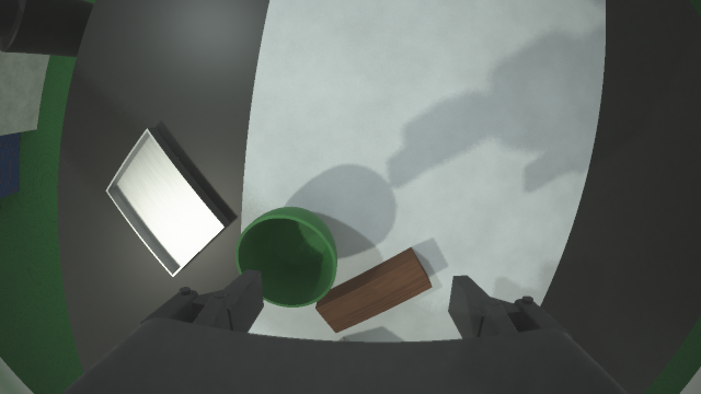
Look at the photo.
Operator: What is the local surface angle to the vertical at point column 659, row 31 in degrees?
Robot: 90
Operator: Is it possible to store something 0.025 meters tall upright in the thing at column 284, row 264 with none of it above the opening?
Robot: Yep
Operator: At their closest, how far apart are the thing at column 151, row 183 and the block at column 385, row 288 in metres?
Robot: 0.089
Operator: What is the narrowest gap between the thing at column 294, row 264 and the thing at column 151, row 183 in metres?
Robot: 0.029
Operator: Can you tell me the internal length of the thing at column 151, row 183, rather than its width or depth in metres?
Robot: 0.095
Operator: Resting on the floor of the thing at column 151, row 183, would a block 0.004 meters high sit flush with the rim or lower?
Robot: Yep
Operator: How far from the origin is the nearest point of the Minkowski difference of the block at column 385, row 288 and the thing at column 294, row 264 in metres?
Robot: 0.022
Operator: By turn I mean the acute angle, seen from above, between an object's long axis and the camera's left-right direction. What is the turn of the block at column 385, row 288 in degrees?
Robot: 32
